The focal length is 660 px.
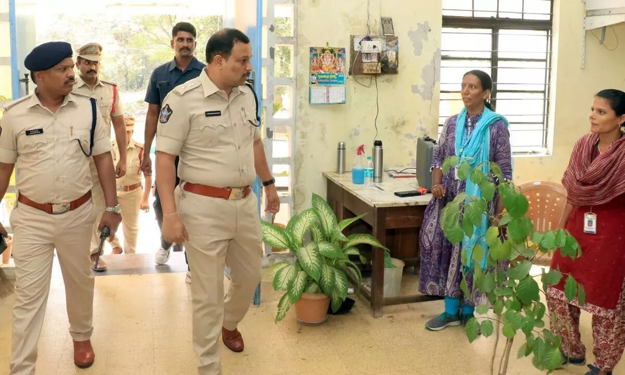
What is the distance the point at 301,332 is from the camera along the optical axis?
3.82 meters

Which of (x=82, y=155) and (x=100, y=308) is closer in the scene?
(x=82, y=155)

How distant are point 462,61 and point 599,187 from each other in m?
3.06

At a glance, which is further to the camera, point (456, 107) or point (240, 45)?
point (456, 107)

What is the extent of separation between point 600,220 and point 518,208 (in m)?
0.92

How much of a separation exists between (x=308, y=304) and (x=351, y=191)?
34.0 inches

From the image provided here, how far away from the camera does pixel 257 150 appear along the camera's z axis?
131 inches

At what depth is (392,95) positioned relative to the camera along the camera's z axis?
5.07 metres

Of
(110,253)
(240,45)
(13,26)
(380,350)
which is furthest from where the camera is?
(110,253)

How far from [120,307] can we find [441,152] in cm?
221

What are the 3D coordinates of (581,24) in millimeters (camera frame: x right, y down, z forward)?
(2350, -1426, 5742)

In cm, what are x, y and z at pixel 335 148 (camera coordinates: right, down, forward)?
(17, -30, 504)

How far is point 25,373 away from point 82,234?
0.66 meters

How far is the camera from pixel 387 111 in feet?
16.7

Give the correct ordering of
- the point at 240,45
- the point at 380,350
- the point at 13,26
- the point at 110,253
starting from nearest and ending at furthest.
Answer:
the point at 240,45, the point at 380,350, the point at 13,26, the point at 110,253

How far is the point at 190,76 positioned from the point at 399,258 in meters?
2.02

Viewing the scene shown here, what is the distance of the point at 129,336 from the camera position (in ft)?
12.1

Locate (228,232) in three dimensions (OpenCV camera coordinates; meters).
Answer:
(-0.38, 0.20, 3.00)

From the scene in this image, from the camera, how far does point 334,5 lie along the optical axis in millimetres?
4883

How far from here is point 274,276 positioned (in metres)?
3.79

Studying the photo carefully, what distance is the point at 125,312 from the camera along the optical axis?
406 centimetres

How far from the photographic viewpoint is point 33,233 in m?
2.96

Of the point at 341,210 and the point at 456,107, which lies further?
the point at 456,107
